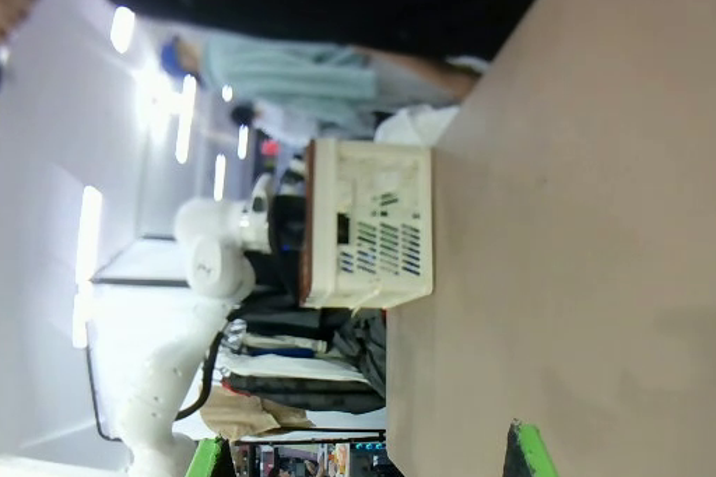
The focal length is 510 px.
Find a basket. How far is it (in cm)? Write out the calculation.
Pixel: (368, 248)
Edges: (307, 223), (431, 227)
Size in pixels = sqrt((431 - 307)**2 + (227 - 223)**2) = 124 px
Actual size ~ 20.4 cm
Depth = focal length * actual size / size in pixels = 510 * 20.4 / 124 = 83.9 cm
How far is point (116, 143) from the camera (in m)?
3.372
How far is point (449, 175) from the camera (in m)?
0.762
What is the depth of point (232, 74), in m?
1.716
